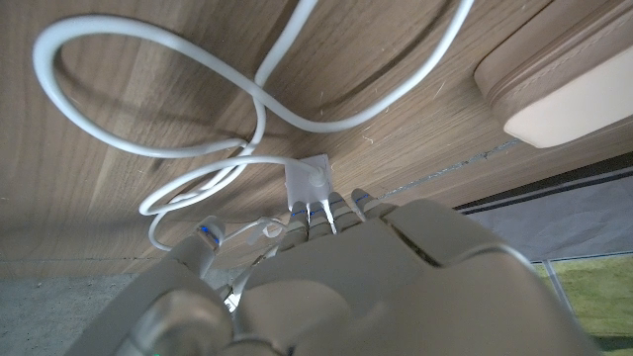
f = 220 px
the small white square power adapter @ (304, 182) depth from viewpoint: 0.144 m
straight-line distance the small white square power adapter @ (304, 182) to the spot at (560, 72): 0.130 m
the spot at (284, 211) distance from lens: 0.263 m
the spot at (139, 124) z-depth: 0.117 m
